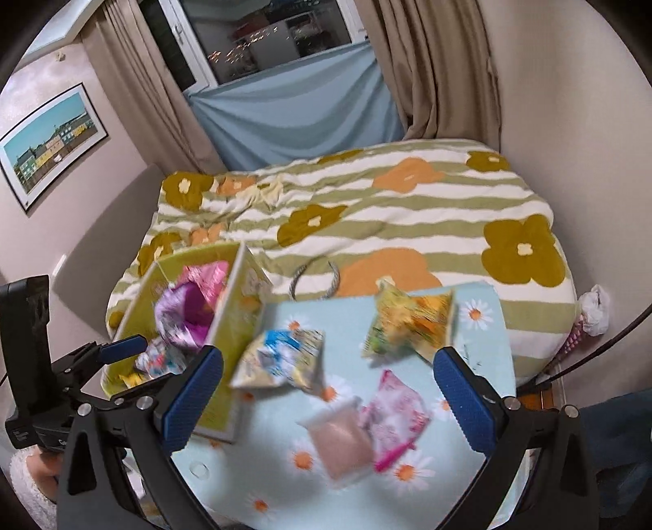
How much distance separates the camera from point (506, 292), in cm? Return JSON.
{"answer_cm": 49.0}
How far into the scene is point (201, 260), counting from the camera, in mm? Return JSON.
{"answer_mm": 439}
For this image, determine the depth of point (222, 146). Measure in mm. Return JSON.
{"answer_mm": 1401}
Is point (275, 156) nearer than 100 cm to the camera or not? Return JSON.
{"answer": false}
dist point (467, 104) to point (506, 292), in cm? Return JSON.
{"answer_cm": 104.7}
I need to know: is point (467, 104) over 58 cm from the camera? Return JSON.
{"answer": true}
